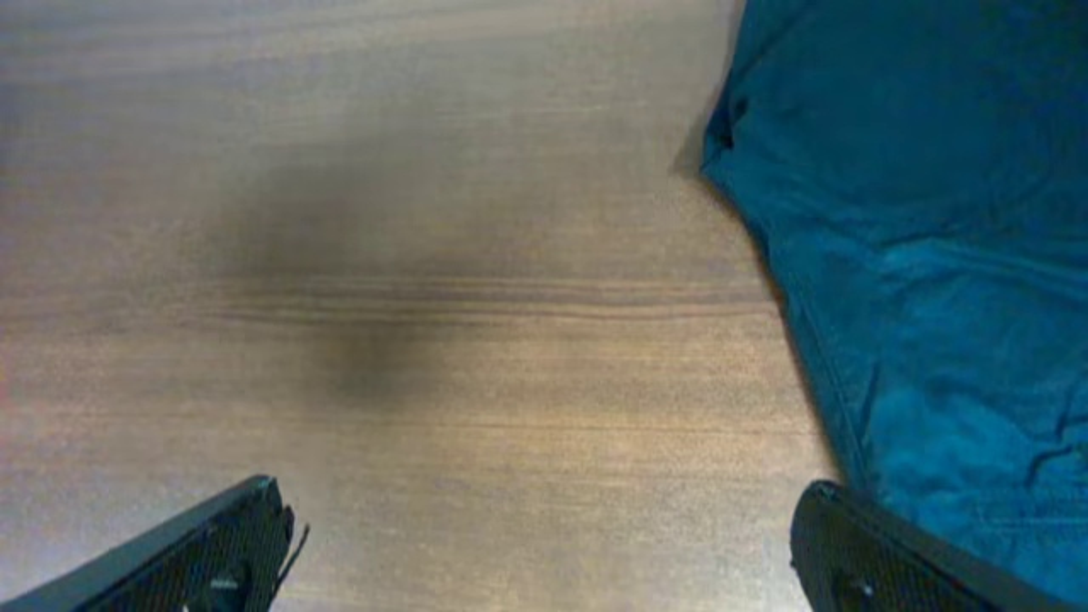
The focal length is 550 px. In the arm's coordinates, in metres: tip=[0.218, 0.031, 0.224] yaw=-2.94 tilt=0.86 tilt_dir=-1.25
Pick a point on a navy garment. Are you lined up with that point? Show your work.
Navy garment: pixel (896, 152)
Spot straight below the gripper: (596, 540)
Gap right in the image ≈ 0.211 m
Gap up in the image ≈ 0.243 m
Image right, in the arm's axes = (cos(yaw), sin(yaw)) = (cos(-2.94), sin(-2.94)) = (-0.980, -0.200)
Image up, in the arm's axes = (-sin(yaw), cos(yaw)) = (0.200, -0.980)
Move = gap right · image right + gap up · image up = 0.211 · (-0.980, -0.200) + 0.243 · (0.200, -0.980) = (-0.158, -0.280) m
Target = tip + move = (0.218, 0.031) + (-0.158, -0.280) = (0.060, -0.249) m
Distance to move = √((-0.158)² + (-0.280)²) = 0.322 m
Lined up (within 0.02 m)? 0.322 ≥ 0.02, so no
